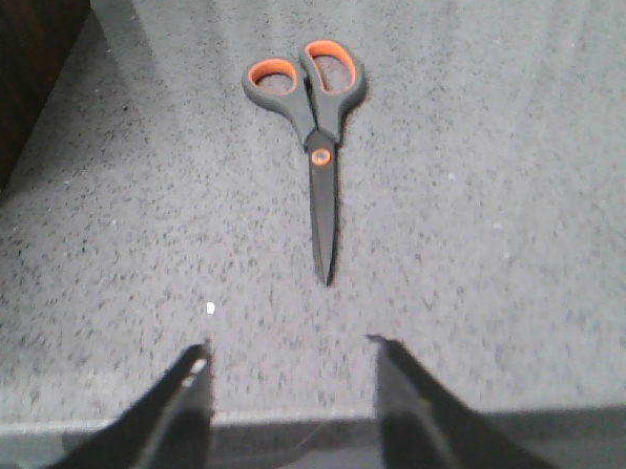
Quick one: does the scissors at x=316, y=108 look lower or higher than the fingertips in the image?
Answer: Higher.
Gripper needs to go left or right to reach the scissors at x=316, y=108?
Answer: Right.
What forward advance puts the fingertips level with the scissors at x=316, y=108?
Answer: Approx. 229 millimeters.
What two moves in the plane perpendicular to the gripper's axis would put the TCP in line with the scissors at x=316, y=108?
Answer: 17 millimeters to the right, 35 millimeters up.
